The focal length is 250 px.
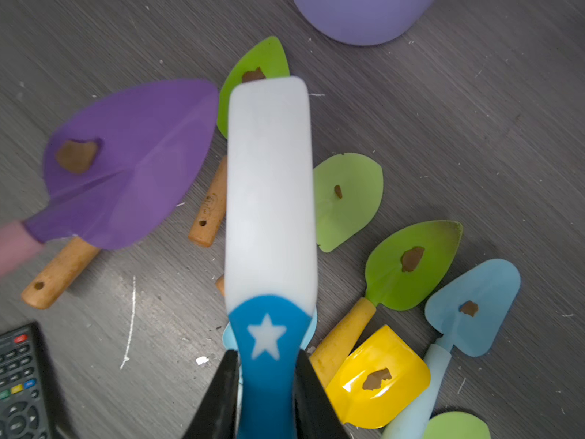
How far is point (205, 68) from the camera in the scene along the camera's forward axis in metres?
0.240

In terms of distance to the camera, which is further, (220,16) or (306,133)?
(220,16)

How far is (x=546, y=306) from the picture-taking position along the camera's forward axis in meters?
0.275

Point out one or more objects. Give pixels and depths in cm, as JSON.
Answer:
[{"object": "white-backed brush", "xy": [268, 190], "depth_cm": 8.6}]

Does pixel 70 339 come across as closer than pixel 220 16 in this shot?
Yes

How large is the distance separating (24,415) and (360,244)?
321mm

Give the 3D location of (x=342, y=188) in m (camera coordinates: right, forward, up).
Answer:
(0.048, 0.248, 0.028)

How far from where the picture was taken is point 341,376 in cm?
23.2

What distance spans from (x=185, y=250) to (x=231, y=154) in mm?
165

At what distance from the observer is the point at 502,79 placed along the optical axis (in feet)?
0.949

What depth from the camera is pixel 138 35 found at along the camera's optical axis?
0.232 metres

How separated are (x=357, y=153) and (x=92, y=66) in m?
0.275

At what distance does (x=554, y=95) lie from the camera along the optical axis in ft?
0.974

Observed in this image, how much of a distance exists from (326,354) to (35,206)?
29.4cm

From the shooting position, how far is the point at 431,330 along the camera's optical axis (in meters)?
0.256

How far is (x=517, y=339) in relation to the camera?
0.267 m

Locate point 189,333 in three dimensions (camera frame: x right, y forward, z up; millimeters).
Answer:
(-97, 220, -99)

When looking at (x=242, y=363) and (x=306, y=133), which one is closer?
(x=242, y=363)
